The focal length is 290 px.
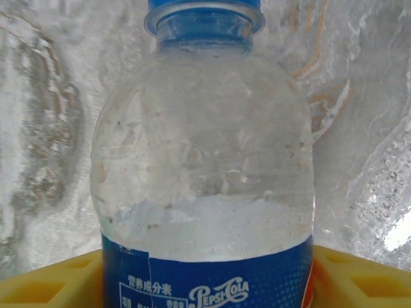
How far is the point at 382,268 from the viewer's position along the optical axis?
0.239 ft

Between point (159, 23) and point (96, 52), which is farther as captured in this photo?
point (96, 52)

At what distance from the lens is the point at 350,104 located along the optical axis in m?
0.12

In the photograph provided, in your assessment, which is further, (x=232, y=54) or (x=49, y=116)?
(x=49, y=116)

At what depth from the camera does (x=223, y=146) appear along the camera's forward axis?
66 mm

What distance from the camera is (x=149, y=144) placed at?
6.8cm

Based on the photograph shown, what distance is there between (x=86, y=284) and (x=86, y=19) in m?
0.14

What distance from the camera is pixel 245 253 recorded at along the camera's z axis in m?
0.06

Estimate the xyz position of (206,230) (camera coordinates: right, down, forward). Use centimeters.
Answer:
(0.0, 1.6, 6.1)

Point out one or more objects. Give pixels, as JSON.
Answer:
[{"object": "clear Pepsi bottle", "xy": [203, 165]}]

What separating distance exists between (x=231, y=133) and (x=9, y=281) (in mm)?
64

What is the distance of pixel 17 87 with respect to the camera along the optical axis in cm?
18.3

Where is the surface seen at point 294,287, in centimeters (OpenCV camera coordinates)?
(2.0, 3.1, 6.7)

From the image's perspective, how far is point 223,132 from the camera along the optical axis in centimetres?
6.7

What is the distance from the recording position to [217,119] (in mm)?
68

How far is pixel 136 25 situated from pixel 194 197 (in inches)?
4.77

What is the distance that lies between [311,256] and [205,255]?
0.113 feet
